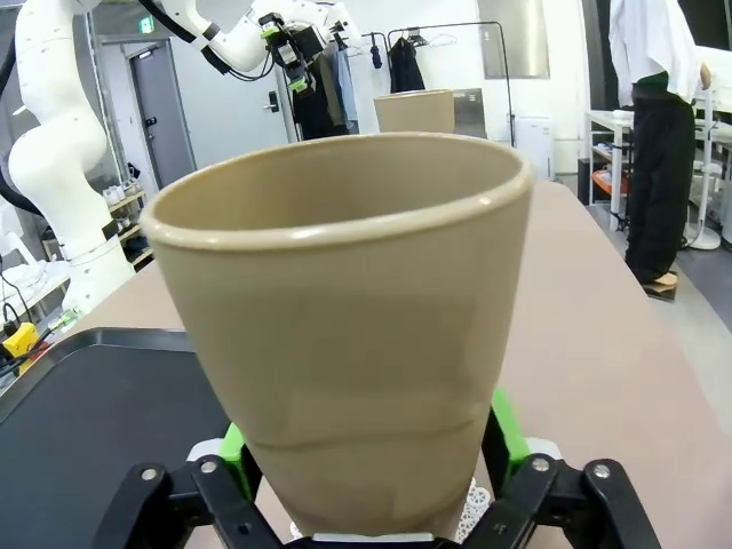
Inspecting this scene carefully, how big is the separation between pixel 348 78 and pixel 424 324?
3680 millimetres

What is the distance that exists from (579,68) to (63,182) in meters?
3.89

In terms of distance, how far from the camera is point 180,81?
3488mm

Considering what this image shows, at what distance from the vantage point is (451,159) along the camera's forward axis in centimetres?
10.7

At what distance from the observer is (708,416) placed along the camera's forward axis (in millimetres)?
173

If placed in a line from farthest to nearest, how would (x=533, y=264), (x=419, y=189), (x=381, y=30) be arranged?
(x=381, y=30), (x=533, y=264), (x=419, y=189)

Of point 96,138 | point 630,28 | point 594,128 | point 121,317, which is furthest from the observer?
point 594,128

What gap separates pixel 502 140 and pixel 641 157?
205.1cm

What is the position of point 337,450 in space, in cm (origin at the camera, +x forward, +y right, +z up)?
(7.9, -0.7, -3.3)

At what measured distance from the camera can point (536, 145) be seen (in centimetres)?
326.9

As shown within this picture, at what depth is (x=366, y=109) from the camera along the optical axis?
11.347 ft

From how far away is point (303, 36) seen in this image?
0.58m

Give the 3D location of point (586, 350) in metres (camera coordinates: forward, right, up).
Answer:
(0.247, 0.141, -0.042)

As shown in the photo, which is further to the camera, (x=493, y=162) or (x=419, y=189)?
(x=419, y=189)

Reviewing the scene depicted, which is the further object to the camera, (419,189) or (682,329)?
(682,329)

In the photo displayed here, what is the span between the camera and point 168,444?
22.0 centimetres

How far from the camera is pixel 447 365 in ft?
0.23

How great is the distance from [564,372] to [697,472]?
0.11 metres

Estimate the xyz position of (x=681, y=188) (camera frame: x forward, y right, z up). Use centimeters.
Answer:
(142.9, 135.4, 43.0)

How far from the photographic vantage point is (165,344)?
32.0 cm

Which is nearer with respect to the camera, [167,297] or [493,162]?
[493,162]

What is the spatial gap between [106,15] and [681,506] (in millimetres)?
4078

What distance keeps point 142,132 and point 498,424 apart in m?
4.95
